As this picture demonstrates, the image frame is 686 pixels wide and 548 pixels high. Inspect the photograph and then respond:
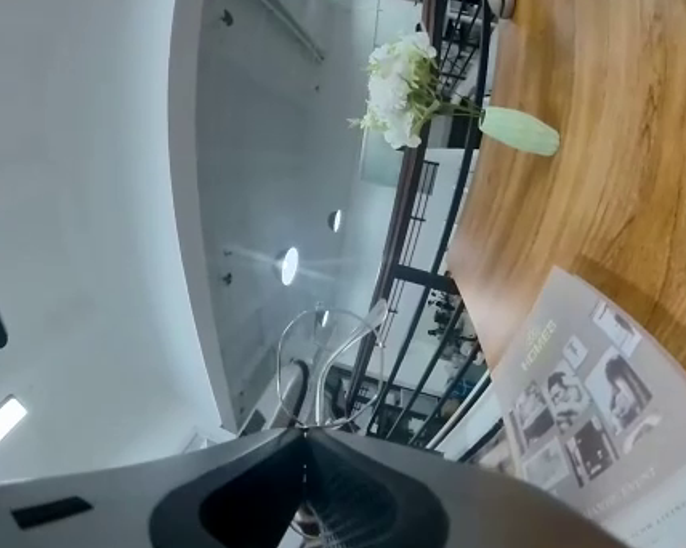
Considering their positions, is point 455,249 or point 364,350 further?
point 364,350

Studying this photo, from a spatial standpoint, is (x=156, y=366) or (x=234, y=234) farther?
(x=234, y=234)

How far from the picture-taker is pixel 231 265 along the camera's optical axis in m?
3.30

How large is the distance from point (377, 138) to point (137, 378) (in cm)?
652.3

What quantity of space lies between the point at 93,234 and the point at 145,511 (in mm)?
2611

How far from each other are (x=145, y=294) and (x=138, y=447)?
177.1cm

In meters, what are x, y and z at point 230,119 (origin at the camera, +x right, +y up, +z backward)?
(-1.355, 2.037, -2.712)

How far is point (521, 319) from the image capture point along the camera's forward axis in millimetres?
327

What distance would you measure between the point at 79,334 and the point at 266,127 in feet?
12.15

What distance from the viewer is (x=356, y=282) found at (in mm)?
6722

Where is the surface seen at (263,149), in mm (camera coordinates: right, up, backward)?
(-1152, 1943, -3482)

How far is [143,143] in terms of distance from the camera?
1.08m

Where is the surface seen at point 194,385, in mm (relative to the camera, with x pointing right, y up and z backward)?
(-1445, -1071, -1934)

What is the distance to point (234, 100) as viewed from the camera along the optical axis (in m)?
2.68

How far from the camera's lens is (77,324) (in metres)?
1.53

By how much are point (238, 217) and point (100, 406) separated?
3.06 meters

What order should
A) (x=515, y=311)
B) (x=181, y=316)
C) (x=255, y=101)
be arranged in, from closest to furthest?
(x=515, y=311) → (x=181, y=316) → (x=255, y=101)

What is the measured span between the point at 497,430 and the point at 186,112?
258.6cm

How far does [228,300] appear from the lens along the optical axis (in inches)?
131.64

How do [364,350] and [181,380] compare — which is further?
[181,380]

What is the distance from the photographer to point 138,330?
1.86m

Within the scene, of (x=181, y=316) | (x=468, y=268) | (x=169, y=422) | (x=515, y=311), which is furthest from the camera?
(x=169, y=422)

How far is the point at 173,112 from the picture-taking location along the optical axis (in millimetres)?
1006
